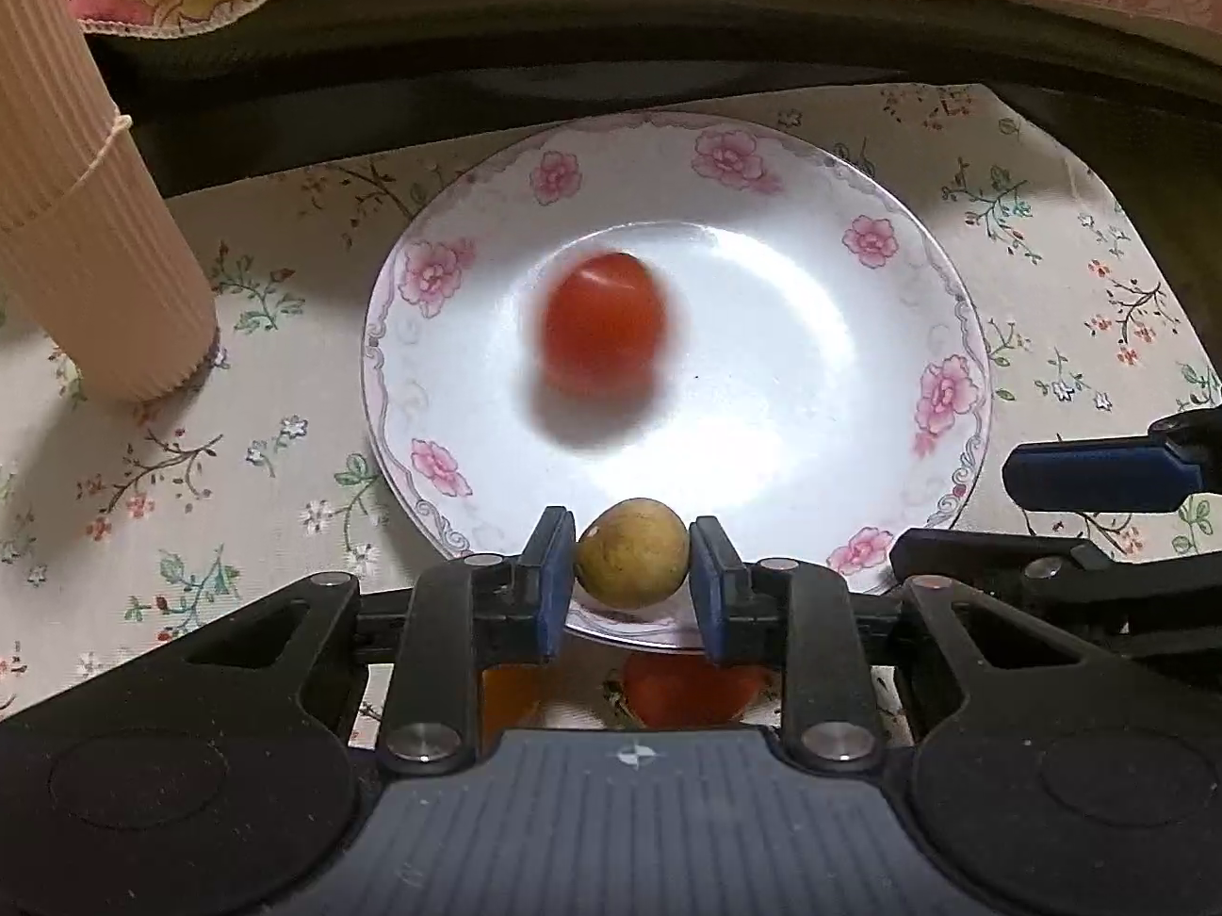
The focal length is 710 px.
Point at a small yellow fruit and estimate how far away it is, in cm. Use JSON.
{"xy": [634, 549], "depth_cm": 13.9}
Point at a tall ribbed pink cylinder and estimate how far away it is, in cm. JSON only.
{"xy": [84, 273], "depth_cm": 15.3}
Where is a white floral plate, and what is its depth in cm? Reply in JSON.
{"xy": [817, 409], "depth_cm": 21.2}
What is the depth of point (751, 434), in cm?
20.7
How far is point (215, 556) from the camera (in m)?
0.181
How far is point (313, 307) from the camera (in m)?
0.233
